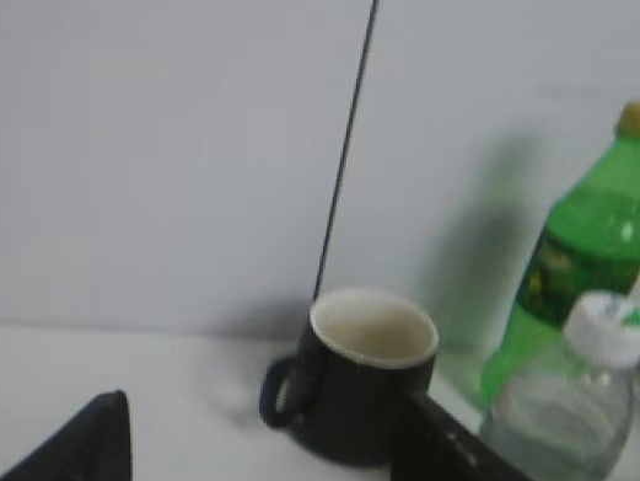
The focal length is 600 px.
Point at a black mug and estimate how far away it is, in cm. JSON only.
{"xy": [358, 375], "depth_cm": 34.3}
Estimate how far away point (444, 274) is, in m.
0.463
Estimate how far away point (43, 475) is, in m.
0.083
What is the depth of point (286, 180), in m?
0.413
